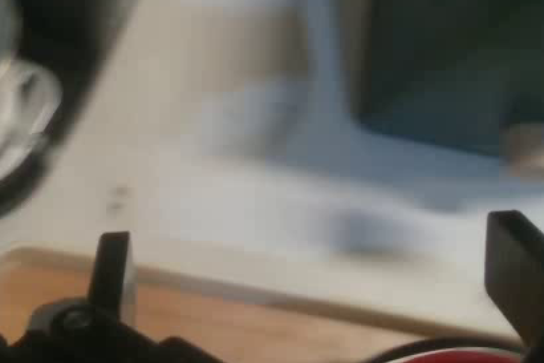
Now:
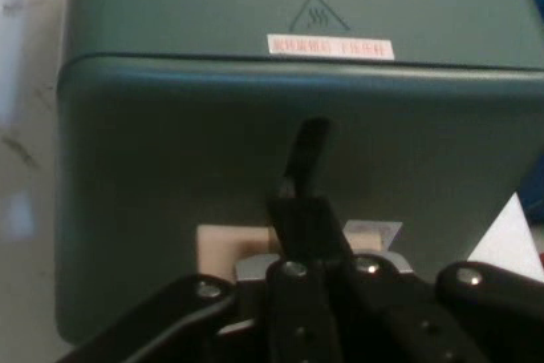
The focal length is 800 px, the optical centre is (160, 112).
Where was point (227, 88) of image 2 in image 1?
out of view
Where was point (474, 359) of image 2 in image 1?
on the gripper
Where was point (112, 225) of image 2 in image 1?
[472, 71]
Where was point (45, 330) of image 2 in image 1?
[341, 114]
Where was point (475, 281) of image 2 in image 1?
out of view
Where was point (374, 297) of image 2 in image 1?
out of view
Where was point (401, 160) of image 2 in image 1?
out of view
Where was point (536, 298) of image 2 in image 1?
out of view
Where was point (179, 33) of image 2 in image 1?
out of view
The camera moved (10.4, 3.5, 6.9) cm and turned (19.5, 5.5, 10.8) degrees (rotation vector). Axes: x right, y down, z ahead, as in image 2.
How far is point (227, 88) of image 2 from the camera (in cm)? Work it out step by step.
In image 1: out of view, so can't triangulate
Estimated depth: about 18.4 cm
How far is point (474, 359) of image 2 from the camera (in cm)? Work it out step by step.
In image 1: it moves with the camera, so can't triangulate
Estimated depth: about 10.7 cm
